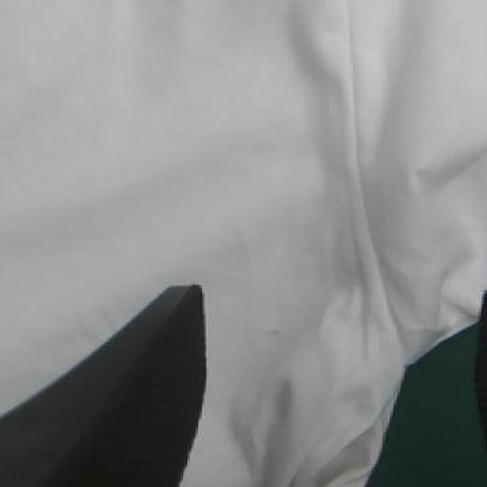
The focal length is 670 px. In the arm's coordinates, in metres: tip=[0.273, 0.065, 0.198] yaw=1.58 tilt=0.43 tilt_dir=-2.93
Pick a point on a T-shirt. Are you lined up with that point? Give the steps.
T-shirt: pixel (231, 79)
Spot straight below the gripper: (364, 272)
Error right in the picture: about -0.049 m
Error up in the picture: about 0.067 m
Picture right, in the arm's axes = (cos(yaw), sin(yaw)) = (cos(1.58), sin(1.58)) = (-0.009, 1.000)
Picture up, in the arm's axes = (-sin(yaw), cos(yaw)) = (-1.000, -0.009)
Move = error right * picture right + error up * picture up = -0.049 * (-0.009, 1.000) + 0.067 * (-1.000, -0.009) = (-0.067, -0.050) m
Goal = tip + move = (0.273, 0.065) + (-0.067, -0.050) = (0.206, 0.015) m
Distance to move = sqrt((-0.067)^2 + (-0.050)^2) = 0.084 m
Lined up (within 0.02 m)? 0.084 >= 0.02, so no
